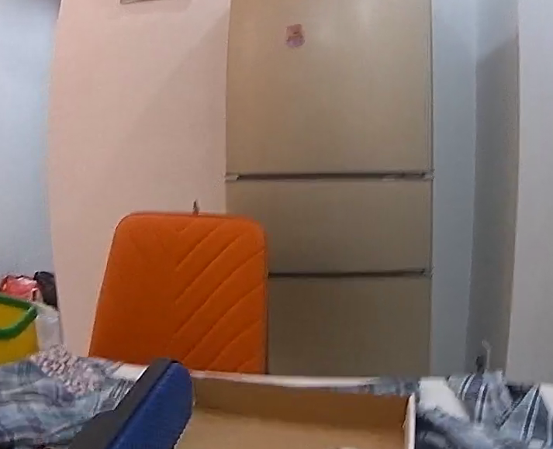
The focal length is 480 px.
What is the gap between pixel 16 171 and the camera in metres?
3.138

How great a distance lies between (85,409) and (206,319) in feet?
1.088

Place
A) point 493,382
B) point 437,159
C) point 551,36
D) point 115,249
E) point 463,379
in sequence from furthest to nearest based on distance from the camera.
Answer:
point 437,159
point 551,36
point 115,249
point 463,379
point 493,382

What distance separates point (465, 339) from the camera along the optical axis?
1.663m

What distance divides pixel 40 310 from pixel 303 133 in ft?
6.635

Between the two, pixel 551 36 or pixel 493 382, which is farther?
pixel 551 36

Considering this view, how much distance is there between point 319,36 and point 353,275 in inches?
23.54

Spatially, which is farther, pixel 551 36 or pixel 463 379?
pixel 551 36

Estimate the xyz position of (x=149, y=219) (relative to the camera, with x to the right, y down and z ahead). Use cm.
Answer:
(-23.7, -0.8, 86.2)

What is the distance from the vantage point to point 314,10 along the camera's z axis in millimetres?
1101

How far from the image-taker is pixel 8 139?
3032 mm

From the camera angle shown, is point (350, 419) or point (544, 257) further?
point (544, 257)

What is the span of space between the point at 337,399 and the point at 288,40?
923mm

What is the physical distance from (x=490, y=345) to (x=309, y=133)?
0.867 m

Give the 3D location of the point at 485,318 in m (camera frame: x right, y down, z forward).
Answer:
(0.673, 0.313, 1.431)

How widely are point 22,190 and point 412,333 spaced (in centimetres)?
309.2

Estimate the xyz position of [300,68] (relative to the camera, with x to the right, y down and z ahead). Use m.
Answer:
(0.048, -0.379, 1.124)

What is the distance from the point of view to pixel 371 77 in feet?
3.613

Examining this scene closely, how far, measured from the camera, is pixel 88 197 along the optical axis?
180.1 cm

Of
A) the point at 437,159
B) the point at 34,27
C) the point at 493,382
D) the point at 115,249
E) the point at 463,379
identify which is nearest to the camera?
the point at 493,382

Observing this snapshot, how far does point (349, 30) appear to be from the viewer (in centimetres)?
109.5

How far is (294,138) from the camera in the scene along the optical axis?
3.759ft

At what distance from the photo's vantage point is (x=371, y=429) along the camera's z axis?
16.80 inches
